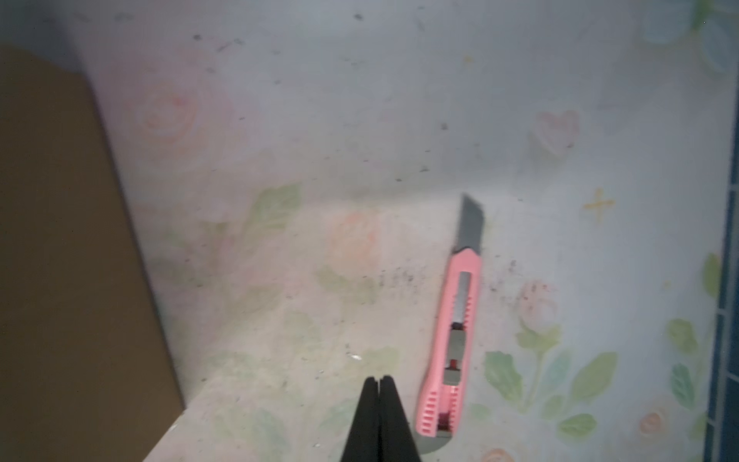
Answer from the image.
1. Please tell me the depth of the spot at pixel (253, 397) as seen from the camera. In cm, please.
I'd say 20.6 cm.
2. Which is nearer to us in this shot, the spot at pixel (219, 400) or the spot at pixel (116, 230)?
The spot at pixel (116, 230).
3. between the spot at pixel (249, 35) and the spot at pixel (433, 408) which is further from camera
The spot at pixel (433, 408), I'd say.
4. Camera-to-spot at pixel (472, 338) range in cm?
About 21.2 cm.
